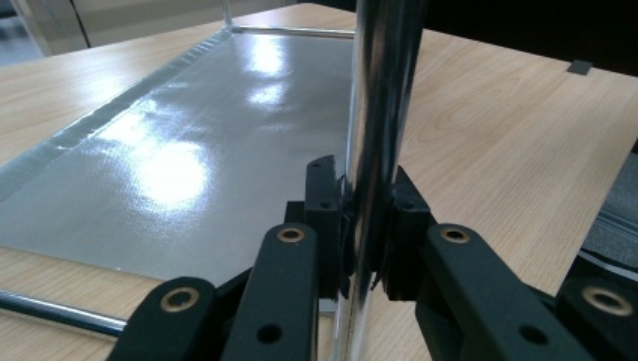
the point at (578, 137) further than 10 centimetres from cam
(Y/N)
Y
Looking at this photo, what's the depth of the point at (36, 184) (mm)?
Approximately 235 millimetres
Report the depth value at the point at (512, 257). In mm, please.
Approximately 184 millimetres
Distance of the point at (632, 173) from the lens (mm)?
Approximately 1286 millimetres
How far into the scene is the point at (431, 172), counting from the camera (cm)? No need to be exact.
Approximately 24 centimetres
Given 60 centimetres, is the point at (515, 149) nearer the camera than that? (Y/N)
Y
